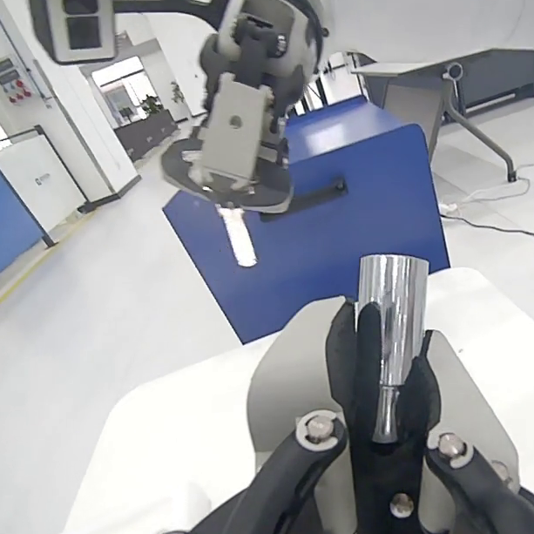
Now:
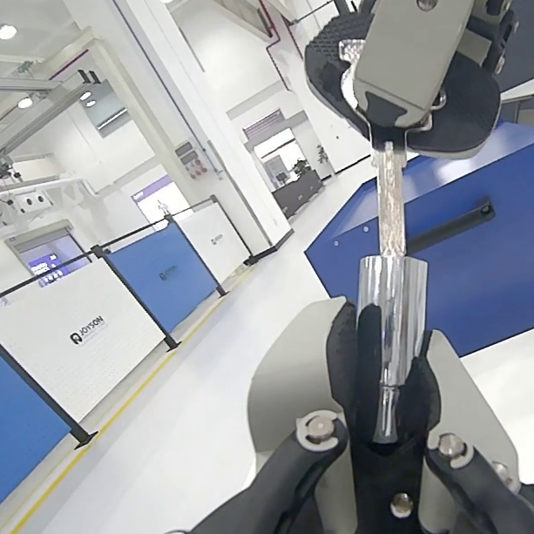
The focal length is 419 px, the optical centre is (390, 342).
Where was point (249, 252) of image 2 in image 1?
[85, 197]
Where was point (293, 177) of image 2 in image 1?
[140, 114]
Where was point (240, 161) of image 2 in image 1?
[75, 89]
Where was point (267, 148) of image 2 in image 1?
[109, 76]
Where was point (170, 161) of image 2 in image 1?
out of view
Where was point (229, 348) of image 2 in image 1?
[61, 308]
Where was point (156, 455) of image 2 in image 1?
out of view
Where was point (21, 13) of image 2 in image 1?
out of view
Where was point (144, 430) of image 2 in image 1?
out of view
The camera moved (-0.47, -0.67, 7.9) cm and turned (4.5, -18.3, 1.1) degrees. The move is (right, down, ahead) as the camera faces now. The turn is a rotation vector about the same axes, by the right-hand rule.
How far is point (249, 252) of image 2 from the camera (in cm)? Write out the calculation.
In image 1: (85, 197)
Lens distortion: too large to triangulate
Estimated depth ≈ 654.8 cm
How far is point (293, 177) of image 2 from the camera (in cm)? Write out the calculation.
In image 1: (140, 114)
Lens distortion: too large to triangulate
Estimated depth ≈ 724.0 cm
